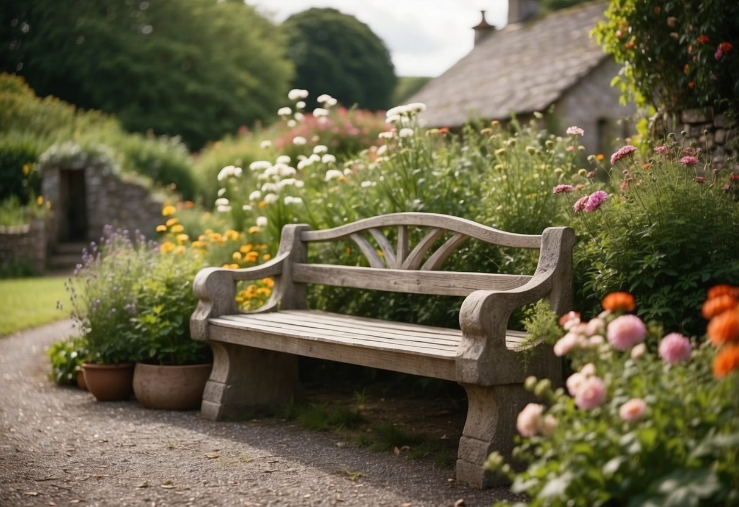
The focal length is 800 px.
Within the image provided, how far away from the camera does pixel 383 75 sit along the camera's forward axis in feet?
137

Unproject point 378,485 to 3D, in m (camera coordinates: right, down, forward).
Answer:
(0.04, 1.03, 3.52)

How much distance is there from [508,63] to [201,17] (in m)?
19.6

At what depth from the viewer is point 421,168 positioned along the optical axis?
5520mm

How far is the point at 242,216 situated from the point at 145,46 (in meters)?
23.7

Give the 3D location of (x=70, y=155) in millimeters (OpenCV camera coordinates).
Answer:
(-5497, -1812, 14641)

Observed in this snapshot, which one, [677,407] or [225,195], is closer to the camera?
[677,407]

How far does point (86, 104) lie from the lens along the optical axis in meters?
29.0

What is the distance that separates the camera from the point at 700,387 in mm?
2299

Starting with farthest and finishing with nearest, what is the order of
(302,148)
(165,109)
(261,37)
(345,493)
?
(261,37), (165,109), (302,148), (345,493)

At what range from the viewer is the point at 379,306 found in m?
5.41

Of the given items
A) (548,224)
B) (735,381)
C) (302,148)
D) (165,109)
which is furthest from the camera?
(165,109)

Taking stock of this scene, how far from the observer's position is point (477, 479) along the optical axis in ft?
11.3

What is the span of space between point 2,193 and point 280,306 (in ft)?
37.2

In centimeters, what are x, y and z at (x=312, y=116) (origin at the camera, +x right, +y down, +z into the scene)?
(-115, -275, 1600)

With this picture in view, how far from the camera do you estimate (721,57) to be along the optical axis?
4.95 metres

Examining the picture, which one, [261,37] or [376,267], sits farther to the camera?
[261,37]

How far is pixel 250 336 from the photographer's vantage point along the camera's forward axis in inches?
178

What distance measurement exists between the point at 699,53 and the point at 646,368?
10.4 feet

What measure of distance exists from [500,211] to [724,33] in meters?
1.84

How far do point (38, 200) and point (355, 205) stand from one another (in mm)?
9367

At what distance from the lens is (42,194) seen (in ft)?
47.8

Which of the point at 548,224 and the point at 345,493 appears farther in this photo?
the point at 548,224
